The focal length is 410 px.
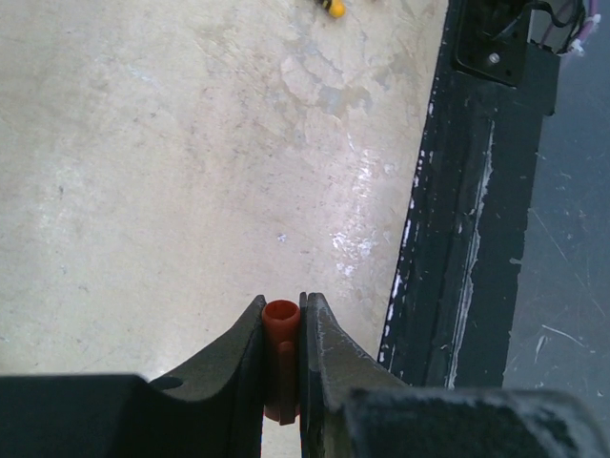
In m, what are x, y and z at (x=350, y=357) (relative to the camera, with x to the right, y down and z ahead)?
(0.010, 0.028, 0.088)

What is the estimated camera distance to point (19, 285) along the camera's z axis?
274 mm

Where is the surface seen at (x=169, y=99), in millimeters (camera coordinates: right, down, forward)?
(-103, -98, 312)

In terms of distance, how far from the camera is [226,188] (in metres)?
0.312

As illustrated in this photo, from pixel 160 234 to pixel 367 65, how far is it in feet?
0.728

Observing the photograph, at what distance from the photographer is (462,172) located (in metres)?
0.354

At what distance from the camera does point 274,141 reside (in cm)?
32.6

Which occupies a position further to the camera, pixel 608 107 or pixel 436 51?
pixel 608 107

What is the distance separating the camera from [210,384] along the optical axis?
2.79 inches

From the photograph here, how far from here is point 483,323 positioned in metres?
0.336

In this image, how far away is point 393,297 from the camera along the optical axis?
1.078 feet

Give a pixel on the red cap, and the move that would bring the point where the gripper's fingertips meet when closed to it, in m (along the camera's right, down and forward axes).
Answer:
[281,330], offset (-0.002, 0.002, -0.035)

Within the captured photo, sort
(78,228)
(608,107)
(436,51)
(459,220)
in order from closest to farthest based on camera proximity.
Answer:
(78,228)
(459,220)
(436,51)
(608,107)

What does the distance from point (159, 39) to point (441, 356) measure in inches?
13.10

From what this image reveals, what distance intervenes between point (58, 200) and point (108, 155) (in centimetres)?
4.6

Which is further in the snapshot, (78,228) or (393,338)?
(393,338)

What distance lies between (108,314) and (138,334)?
0.081ft

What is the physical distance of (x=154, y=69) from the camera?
12.32 inches
